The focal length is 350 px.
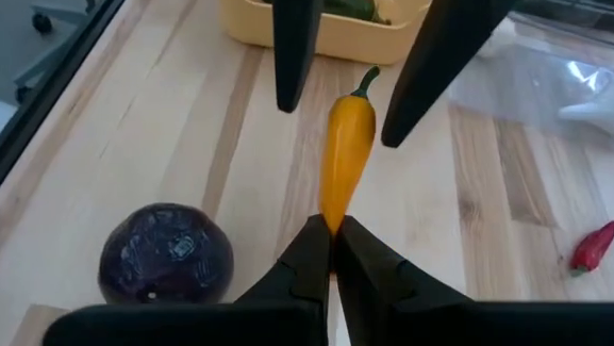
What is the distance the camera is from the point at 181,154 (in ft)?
0.83

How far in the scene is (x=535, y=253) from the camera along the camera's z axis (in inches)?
10.24

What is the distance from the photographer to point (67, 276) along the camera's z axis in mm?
200

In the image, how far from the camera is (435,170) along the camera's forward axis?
28.4cm

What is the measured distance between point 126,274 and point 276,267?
0.12 m

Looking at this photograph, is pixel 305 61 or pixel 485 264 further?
pixel 485 264

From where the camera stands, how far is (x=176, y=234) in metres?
0.17

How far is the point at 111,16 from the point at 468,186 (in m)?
0.35

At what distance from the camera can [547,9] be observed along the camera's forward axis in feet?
1.37

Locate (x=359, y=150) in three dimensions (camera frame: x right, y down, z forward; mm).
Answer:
(15, -6, 98)

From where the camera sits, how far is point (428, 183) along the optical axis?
27.6 cm

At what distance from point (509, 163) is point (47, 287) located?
1.148 ft

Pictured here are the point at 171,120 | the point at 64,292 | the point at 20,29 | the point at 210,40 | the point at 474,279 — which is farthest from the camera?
the point at 20,29

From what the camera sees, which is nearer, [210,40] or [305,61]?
[305,61]

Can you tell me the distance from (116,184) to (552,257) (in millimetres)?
321

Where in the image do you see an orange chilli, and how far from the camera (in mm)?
[346,149], 98 mm

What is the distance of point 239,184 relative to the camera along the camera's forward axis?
249mm

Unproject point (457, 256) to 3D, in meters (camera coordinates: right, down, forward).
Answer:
(0.107, 0.059, 0.248)
